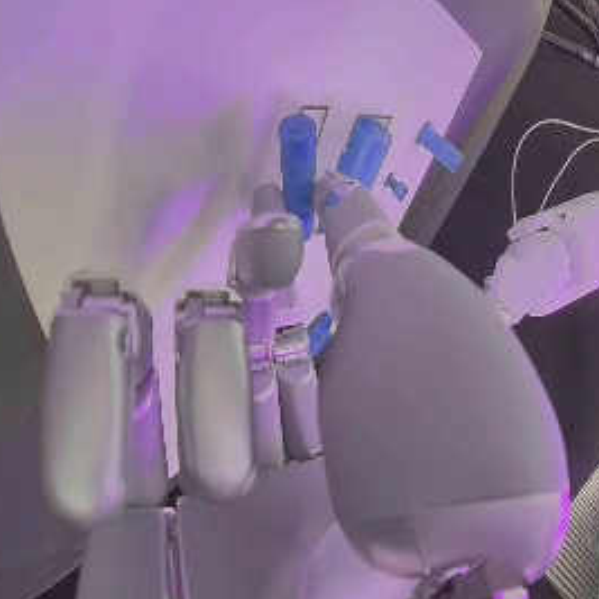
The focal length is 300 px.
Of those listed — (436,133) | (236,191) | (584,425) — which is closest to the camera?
(236,191)

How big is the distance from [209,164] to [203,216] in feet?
0.069

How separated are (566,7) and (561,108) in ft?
0.705

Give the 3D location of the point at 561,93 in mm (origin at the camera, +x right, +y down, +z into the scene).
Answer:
(574, -365, 441)

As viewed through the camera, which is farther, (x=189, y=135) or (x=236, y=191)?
(x=236, y=191)

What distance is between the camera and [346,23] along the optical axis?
116 mm

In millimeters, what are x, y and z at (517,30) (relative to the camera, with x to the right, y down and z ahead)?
(303, -308, 287)

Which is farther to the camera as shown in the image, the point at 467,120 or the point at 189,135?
the point at 467,120

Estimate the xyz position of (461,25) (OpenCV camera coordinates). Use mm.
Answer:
(129, -181, 184)

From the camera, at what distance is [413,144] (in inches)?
10.00

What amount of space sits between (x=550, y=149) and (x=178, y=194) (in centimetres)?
76.3

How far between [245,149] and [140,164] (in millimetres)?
48

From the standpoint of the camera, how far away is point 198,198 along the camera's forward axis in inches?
4.84

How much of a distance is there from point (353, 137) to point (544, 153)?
672 mm

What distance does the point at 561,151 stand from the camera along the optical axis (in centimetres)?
48.4

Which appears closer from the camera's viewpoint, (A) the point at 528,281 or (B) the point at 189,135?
(B) the point at 189,135

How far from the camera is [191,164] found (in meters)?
0.110

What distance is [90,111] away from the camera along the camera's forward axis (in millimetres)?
71

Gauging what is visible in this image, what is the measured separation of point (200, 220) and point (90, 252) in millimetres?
50

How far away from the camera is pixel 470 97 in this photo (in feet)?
0.973

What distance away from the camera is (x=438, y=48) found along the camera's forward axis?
0.595ft

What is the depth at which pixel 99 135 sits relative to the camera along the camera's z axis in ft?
0.254

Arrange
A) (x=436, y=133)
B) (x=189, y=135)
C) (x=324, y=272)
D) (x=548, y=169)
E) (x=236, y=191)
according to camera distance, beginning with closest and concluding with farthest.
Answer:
1. (x=189, y=135)
2. (x=236, y=191)
3. (x=436, y=133)
4. (x=324, y=272)
5. (x=548, y=169)
